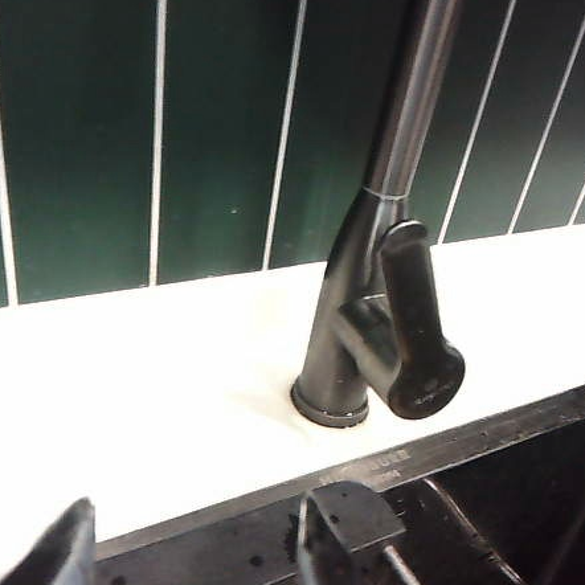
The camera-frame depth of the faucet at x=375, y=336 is 0.300 m.
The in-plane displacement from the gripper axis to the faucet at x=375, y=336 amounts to 0.067 m to the right and 0.091 m down.
